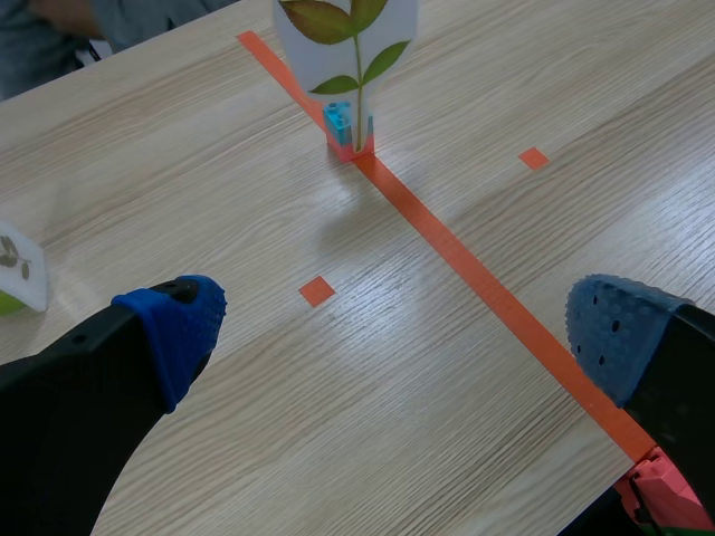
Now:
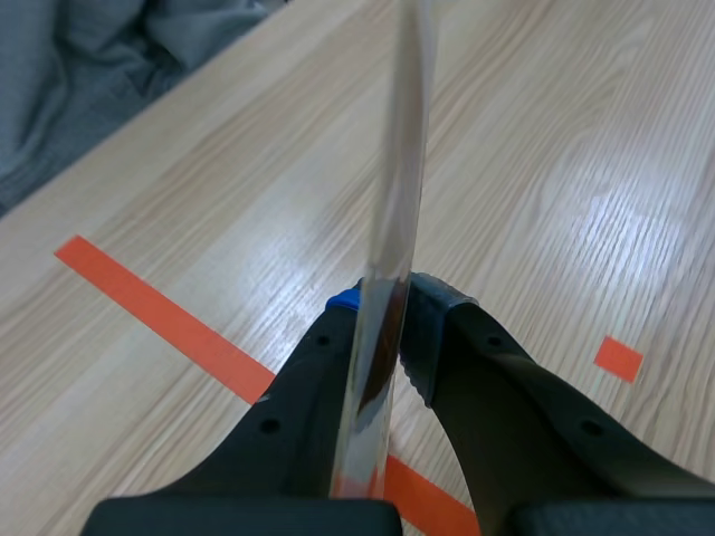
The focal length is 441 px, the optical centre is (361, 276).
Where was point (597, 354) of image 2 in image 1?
[521, 150]
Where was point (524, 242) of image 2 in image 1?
[511, 88]
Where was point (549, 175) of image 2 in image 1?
[550, 57]
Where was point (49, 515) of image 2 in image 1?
[198, 141]
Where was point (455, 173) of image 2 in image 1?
[488, 42]
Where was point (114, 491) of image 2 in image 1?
[232, 140]
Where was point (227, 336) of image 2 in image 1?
hidden
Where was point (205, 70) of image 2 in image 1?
out of view
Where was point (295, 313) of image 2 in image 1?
hidden
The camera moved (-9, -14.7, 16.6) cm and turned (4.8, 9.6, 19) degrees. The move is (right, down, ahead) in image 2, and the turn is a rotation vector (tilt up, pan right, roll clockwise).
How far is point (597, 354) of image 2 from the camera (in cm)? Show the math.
Match in image 1: (521, 150)
Lens distortion: small
Corrected for the turn = (521, 150) rotated by (-4.8, -9.6, -19) degrees = (400, 162)
Parallax in x = 400 - 597 = -197 px
Pixels from centre = 400 - 361 = 39 px
Depth = (focal length × move right - pixels from centre × move ahead) / parallax = (441 × (-9) - 39 × 16.6) / (-197) = (-3969 - 647.4) / (-197) = -4616.4 / (-197) = 23.4 cm
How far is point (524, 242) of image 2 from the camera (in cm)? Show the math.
Match in image 1: (511, 88)
Lens distortion: small
Corrected for the turn = (511, 88) rotated by (-4.8, -9.6, -19) degrees = (372, 110)
Parallax in x = 372 - 524 = -152 px
Pixels from centre = 372 - 361 = 11 px
Depth = (focal length × move right - pixels from centre × move ahead) / parallax = (441 × (-9) - 11 × 16.6) / (-152) = (-3969 - 182.6) / (-152) = -4151.6 / (-152) = 27.3 cm
